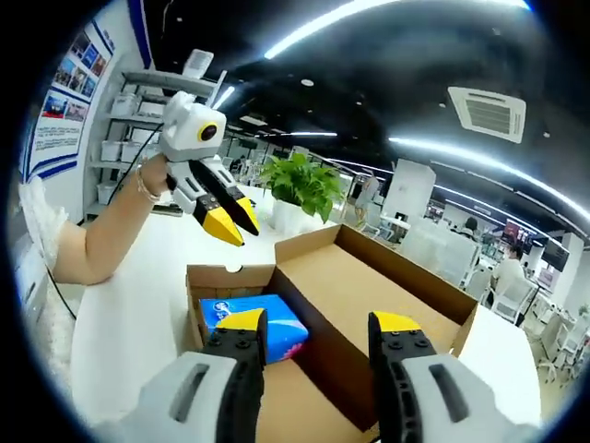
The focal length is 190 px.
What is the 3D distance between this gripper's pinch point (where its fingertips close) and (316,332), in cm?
13.3

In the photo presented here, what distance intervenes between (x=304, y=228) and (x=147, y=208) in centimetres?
78.6

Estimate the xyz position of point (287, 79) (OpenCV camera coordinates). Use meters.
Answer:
(-0.417, -2.548, 2.682)

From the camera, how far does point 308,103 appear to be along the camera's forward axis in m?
3.487

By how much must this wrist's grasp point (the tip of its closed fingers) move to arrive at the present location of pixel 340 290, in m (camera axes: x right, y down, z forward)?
(0.032, 0.039, 0.142)

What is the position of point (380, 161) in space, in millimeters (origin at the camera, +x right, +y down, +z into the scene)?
(1961, -1789, 5043)

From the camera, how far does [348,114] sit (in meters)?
3.414

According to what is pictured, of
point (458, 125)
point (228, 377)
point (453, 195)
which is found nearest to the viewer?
point (228, 377)

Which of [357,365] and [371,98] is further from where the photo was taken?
[371,98]

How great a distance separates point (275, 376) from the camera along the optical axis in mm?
194

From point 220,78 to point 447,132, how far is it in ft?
11.032

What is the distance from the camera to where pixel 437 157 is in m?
3.612

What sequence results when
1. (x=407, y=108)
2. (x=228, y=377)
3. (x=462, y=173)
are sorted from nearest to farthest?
(x=228, y=377) → (x=407, y=108) → (x=462, y=173)

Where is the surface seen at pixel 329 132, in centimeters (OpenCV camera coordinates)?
(49.1, -243.9, 468.0)

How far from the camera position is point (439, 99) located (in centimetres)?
170.3

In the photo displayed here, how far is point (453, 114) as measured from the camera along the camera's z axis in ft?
5.987

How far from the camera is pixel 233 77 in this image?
276.7 centimetres

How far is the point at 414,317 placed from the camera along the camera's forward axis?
21.4 cm

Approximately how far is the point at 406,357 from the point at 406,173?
5.559 meters

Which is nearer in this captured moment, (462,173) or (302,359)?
(302,359)

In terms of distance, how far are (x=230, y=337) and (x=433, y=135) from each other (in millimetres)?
3799

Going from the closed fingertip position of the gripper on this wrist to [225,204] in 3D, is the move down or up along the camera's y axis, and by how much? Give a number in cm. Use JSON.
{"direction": "up", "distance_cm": 8.0}

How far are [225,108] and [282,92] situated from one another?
234.3cm

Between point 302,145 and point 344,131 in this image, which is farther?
point 302,145

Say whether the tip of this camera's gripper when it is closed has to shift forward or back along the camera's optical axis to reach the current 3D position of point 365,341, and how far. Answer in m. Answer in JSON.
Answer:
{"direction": "forward", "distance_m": 0.059}

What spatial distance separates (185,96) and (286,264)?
0.963ft

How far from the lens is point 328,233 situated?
375 millimetres
